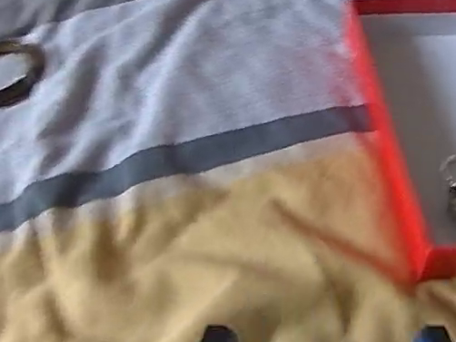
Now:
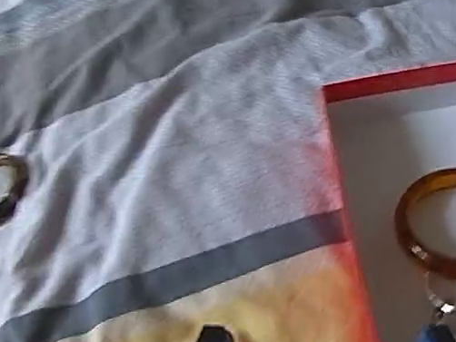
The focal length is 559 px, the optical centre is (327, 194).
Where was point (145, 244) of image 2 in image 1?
[178, 119]
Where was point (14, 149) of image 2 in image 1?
[30, 38]
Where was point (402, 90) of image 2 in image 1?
[421, 13]
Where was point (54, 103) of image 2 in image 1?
[72, 1]
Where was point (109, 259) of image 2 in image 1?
[140, 131]
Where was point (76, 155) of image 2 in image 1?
[99, 44]
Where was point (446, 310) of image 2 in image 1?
out of view
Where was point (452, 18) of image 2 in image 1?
out of view
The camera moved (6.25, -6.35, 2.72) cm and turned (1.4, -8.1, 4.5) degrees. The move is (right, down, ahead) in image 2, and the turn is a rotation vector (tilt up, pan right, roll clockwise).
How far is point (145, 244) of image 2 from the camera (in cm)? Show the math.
Same point in image 1: (178, 119)
Lens distortion: too large to triangulate
Estimated depth ≈ 32.8 cm
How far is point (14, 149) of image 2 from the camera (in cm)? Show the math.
Same point in image 1: (30, 38)
Lens distortion: too large to triangulate
Estimated depth ≈ 40.1 cm
